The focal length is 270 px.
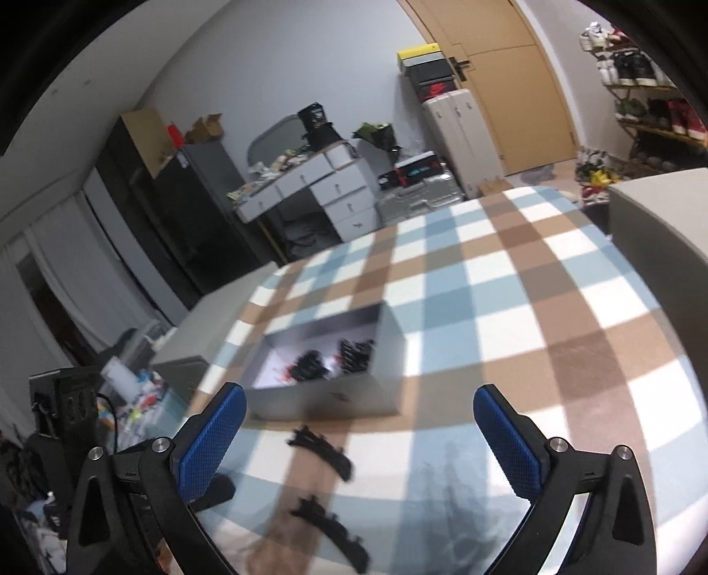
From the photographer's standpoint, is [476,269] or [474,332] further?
[476,269]

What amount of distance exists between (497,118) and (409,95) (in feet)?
2.210

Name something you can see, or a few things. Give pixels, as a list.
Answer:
- white block [664, 212]

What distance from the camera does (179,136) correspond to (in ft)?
5.399

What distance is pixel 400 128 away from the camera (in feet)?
5.487

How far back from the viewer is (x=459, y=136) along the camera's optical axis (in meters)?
1.238

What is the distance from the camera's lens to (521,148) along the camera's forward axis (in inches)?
61.51

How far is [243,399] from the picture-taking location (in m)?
0.104

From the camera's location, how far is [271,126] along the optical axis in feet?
5.742

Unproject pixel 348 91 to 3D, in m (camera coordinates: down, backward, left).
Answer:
(-1.571, -1.531, 0.092)

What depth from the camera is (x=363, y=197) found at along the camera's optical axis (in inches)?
63.64

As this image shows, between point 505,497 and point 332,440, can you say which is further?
point 332,440

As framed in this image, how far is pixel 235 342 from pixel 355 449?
401 mm

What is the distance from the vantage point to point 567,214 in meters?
0.328

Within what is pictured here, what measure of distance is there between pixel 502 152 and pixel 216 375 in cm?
221.2

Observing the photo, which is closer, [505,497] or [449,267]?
[505,497]

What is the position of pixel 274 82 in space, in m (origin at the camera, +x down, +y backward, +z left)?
(-1.747, -1.511, 0.681)

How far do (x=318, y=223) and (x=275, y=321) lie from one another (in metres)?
1.594
